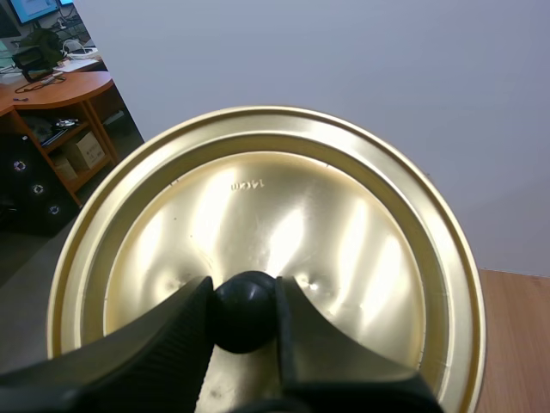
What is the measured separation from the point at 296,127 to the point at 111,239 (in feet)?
0.33

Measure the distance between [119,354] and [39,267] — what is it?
88.33 inches

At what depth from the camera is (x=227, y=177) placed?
0.521ft

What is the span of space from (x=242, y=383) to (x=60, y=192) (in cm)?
236.4

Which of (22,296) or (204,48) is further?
(22,296)

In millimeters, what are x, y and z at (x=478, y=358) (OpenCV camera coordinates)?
(74, 57, 124)

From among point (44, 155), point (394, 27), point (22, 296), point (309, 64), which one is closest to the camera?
point (394, 27)

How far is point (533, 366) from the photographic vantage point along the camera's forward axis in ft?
1.48

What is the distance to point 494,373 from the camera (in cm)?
45.1

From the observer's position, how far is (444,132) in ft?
1.42

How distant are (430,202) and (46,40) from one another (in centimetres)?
283.1

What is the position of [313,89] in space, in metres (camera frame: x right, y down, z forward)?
(0.042, -0.155, 0.442)

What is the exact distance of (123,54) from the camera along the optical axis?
1.594 ft

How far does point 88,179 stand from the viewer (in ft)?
7.57

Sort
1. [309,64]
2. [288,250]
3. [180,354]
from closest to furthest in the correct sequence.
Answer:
[180,354] → [288,250] → [309,64]

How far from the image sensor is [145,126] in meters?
0.57

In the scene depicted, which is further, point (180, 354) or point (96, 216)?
point (96, 216)

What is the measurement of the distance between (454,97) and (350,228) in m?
0.34

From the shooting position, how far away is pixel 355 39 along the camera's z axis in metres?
0.39

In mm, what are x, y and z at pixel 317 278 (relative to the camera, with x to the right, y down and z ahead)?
(15, 31, 141)

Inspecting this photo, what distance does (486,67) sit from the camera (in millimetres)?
368

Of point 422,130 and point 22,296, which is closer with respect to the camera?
point 422,130

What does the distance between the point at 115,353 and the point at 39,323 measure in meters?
1.92
